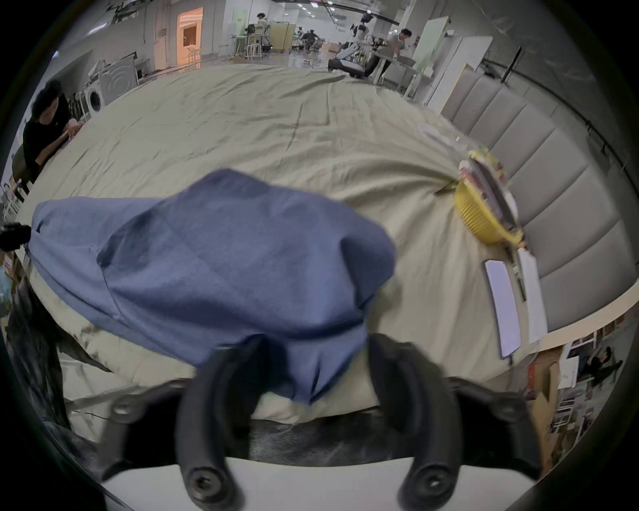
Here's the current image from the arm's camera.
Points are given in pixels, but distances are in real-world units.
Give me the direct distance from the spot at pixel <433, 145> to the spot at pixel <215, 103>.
53.7 cm
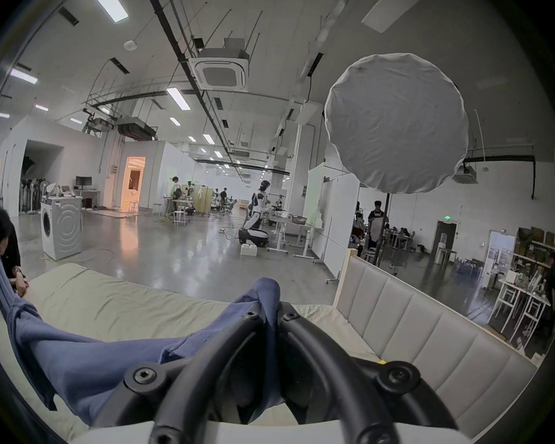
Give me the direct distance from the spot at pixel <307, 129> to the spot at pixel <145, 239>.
592.9 cm
